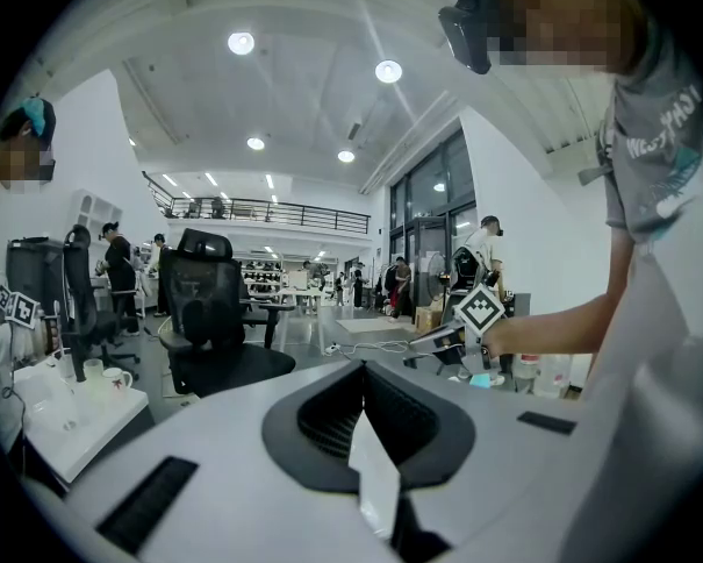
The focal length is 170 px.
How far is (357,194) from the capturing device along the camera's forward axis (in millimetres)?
6407

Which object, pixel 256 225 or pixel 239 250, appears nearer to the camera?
pixel 256 225

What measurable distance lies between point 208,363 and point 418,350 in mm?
968

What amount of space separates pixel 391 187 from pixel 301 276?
5.03m

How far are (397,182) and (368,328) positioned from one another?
4877 mm

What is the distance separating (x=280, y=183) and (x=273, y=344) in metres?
6.33

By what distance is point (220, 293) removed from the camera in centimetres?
94.3

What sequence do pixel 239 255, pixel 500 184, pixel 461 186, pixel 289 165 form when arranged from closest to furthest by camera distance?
pixel 500 184 < pixel 461 186 < pixel 289 165 < pixel 239 255

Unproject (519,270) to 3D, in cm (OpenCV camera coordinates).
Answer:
(227.2, -13.7, 178.7)

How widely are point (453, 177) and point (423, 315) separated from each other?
10.369ft

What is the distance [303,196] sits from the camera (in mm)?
5947

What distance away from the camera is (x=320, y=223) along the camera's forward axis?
600.6cm

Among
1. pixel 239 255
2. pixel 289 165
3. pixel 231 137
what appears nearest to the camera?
pixel 231 137

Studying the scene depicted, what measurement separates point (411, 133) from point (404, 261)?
11.226 feet

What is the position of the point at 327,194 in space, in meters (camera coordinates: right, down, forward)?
(-0.938, -3.248, 6.135)

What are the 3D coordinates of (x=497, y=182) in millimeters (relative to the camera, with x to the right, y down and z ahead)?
(2272, -1554, 1988)

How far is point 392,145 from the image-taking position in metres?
4.46

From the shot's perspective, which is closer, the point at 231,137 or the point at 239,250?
the point at 231,137

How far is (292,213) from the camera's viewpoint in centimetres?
589.3

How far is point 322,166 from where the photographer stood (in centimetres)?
554.1

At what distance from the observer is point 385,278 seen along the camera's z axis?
4853 mm

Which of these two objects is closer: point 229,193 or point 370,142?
point 370,142

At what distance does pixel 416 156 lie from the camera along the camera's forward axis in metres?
3.97
